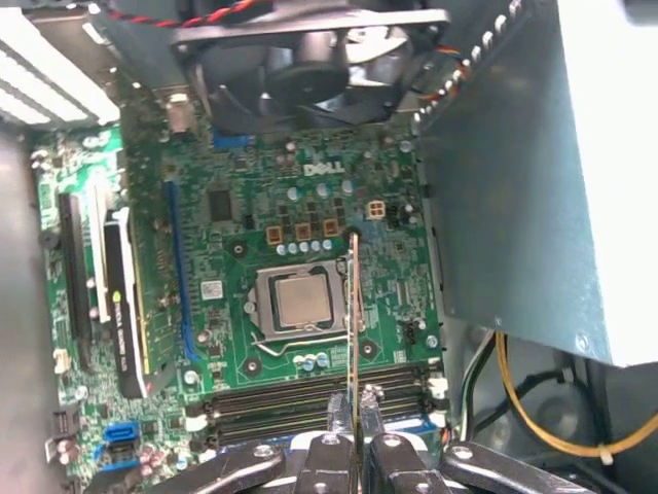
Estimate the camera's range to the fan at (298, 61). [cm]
From the lens, the fan at (298, 61) is about 15.6 cm away.
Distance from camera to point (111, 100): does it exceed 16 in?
no
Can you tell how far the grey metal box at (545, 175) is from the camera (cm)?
From the lens, the grey metal box at (545, 175) is about 15.6 cm away.
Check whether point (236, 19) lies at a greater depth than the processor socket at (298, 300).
no
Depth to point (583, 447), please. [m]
The range from the camera to point (583, 447) is 0.218 m.
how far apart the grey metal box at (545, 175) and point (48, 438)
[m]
Taking depth into account, the grey metal box at (545, 175) and point (48, 438) are 0.297 m apart.
